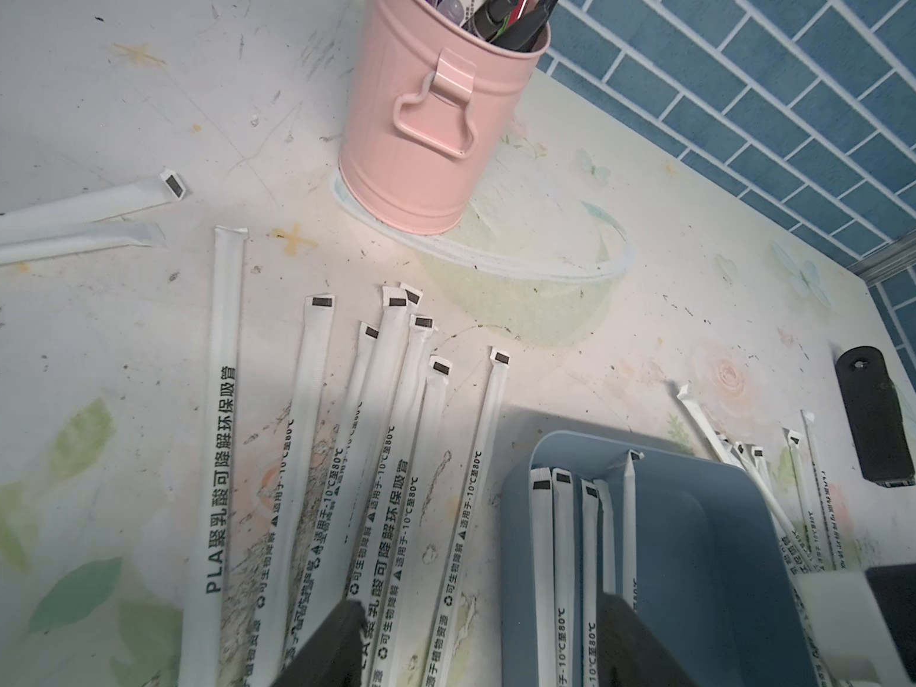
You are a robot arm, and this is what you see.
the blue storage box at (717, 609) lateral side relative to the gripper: Right.
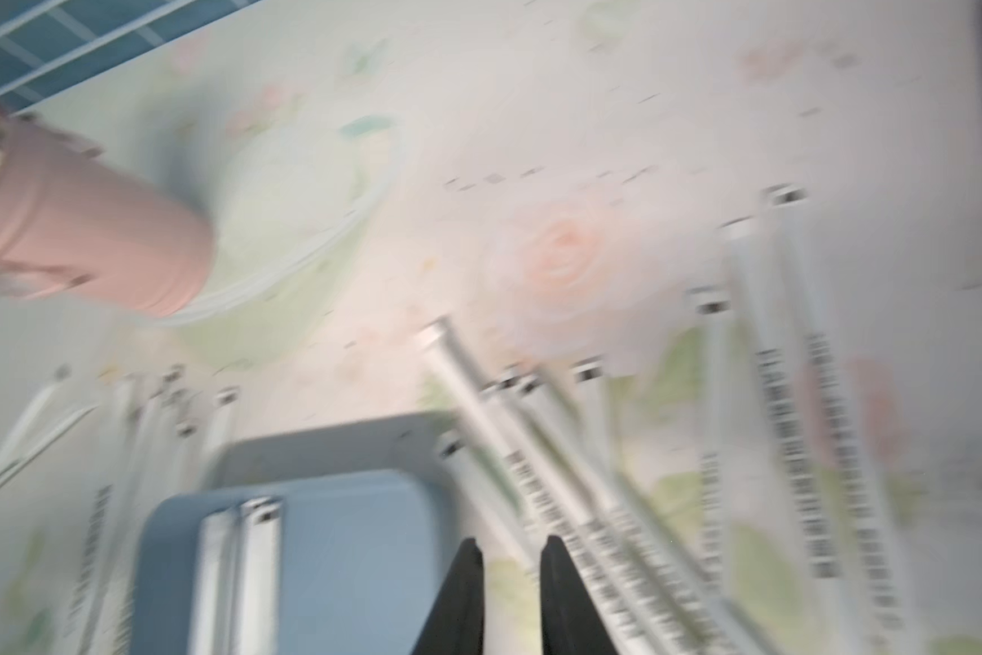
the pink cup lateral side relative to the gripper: Left.
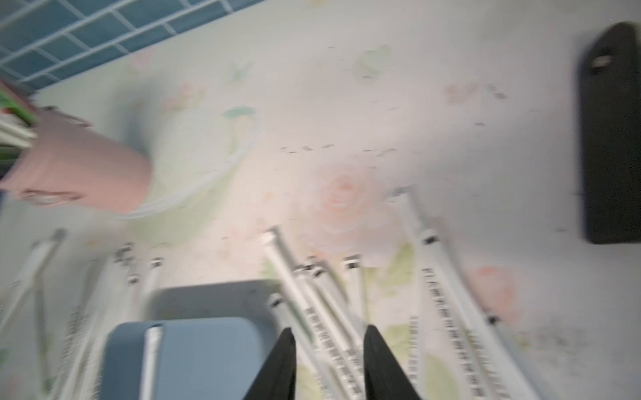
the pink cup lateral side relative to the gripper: Left.
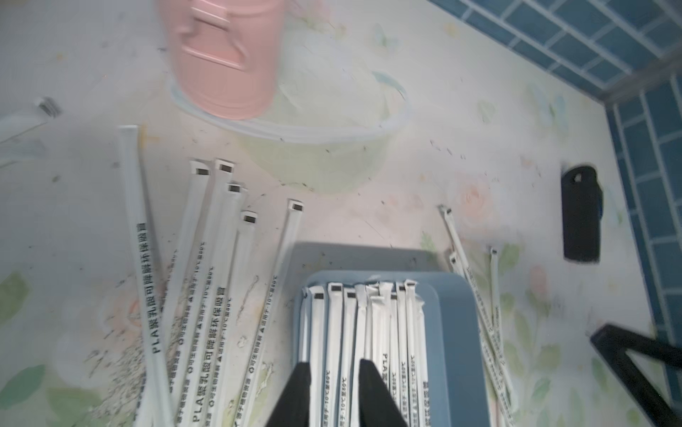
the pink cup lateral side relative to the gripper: Left.
